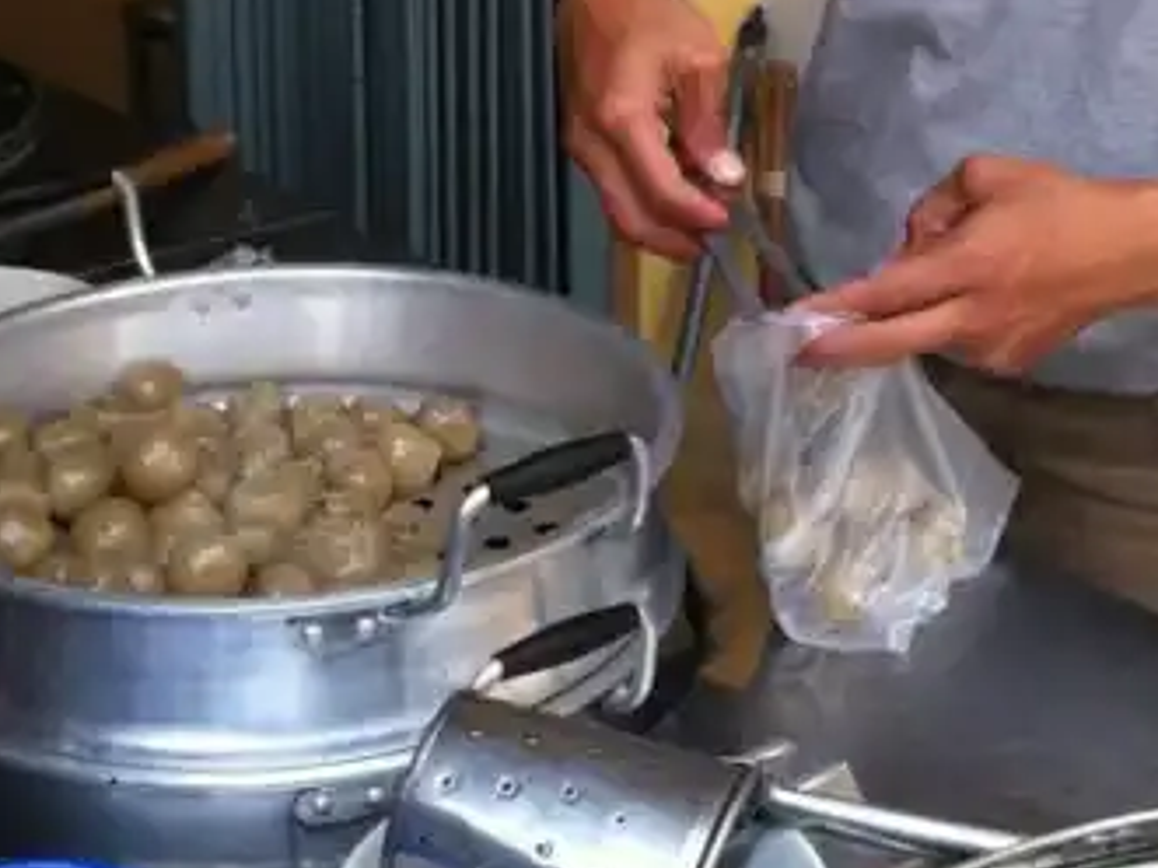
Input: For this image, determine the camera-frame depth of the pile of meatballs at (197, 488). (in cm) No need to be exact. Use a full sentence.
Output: The pile of meatballs at (197, 488) lies at roughly 195 centimeters from the camera.
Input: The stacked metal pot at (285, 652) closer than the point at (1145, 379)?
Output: yes
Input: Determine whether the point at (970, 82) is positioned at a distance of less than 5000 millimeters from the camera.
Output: yes
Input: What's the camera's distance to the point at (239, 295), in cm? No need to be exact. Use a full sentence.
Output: The point at (239, 295) is at a depth of 213 centimeters.
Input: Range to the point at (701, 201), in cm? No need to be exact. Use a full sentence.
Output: The point at (701, 201) lies at roughly 203 centimeters from the camera.
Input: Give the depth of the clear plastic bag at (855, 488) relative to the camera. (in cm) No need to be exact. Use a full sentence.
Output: The camera sees the clear plastic bag at (855, 488) at a depth of 199 centimeters.
